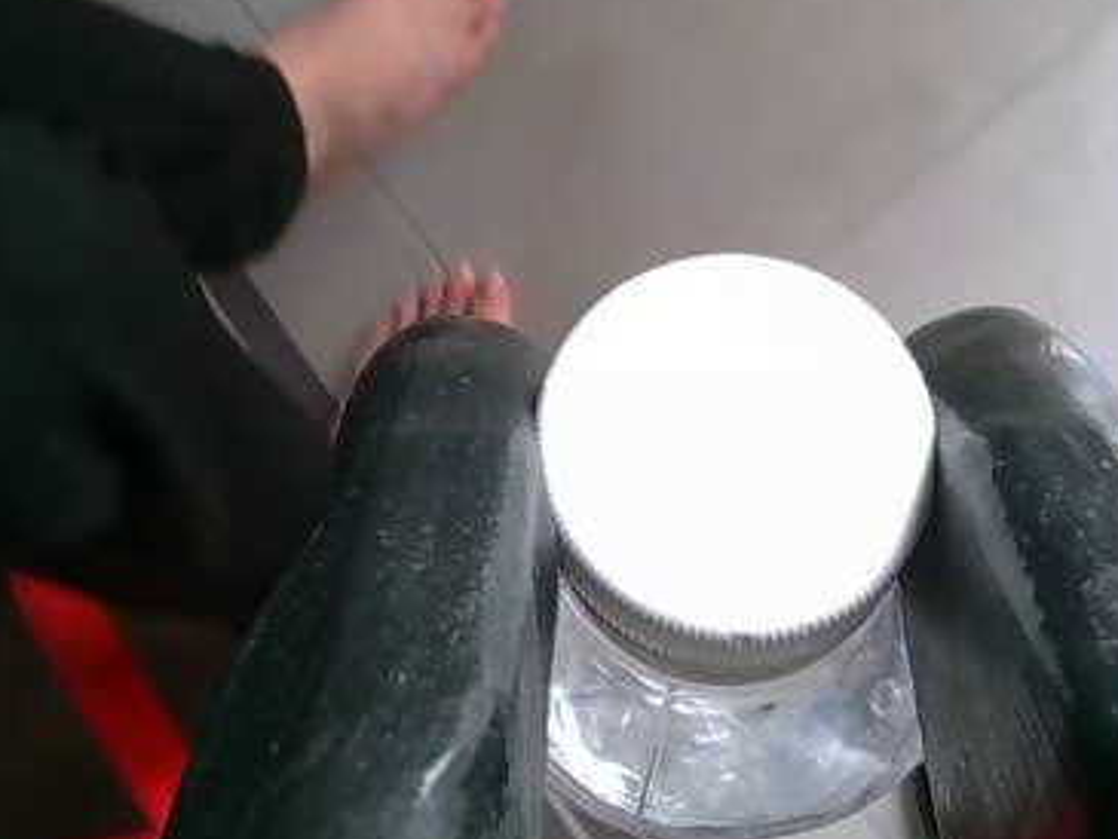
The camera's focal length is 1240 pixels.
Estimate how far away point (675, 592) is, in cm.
7.8
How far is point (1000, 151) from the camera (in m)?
0.692
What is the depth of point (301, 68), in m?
0.597
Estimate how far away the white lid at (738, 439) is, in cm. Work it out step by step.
Physical span ≈ 2.8 cm
Opposite edges: (708, 255), (772, 642)
Apparent span = √((772 - 708)² + (642 - 255)²) = 392 px
Distance = focal length · physical span / apparent span = 1240 · 2.8 / 392 = 8.9 cm
